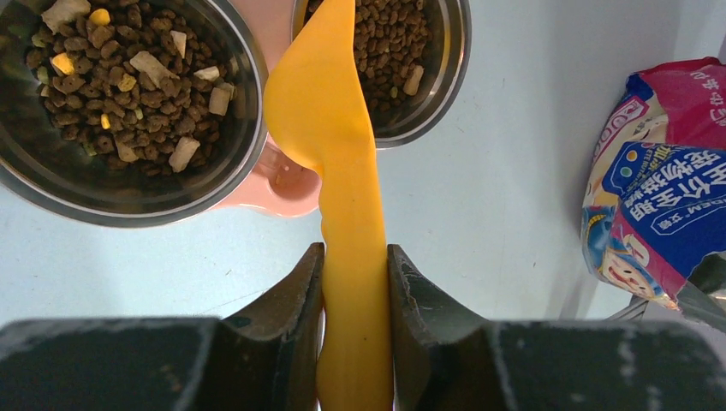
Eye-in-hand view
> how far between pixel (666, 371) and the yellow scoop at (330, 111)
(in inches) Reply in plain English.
5.1 in or so.
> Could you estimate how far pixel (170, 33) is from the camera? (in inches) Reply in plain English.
That's 7.6 in.
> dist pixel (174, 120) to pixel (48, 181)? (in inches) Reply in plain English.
I get 2.6 in.
